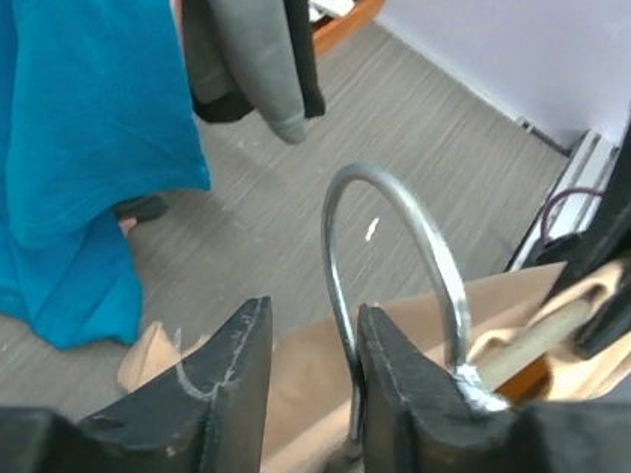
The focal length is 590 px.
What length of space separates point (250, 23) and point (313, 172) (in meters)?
0.36

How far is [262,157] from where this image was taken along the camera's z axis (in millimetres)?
684

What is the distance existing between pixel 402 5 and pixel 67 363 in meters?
0.64

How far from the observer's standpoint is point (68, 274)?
526 millimetres

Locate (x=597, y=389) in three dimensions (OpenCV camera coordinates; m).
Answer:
(0.102, 0.055, 0.210)

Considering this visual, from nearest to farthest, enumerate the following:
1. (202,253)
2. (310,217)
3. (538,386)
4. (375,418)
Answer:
1. (375,418)
2. (538,386)
3. (202,253)
4. (310,217)

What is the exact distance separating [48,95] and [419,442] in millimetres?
294

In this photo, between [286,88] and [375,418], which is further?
[286,88]

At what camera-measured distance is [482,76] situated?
824mm

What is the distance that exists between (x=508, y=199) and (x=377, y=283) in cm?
22.3

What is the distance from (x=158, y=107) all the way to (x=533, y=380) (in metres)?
0.24

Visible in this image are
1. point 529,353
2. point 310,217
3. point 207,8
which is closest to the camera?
point 529,353

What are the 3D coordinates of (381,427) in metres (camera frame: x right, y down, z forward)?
(0.010, 0.028, 0.087)

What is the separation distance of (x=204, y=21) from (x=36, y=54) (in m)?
0.11

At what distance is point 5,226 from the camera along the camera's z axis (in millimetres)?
508

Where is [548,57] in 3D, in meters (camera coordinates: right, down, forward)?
(0.306, -0.234, 0.770)

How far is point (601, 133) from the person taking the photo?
0.81m

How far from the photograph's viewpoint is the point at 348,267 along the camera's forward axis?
25.43 inches

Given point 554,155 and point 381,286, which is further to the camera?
point 554,155

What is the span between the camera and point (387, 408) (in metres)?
0.08

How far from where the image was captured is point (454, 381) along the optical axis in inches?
3.67

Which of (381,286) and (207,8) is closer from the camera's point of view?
(207,8)

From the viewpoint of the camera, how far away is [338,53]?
78.4cm
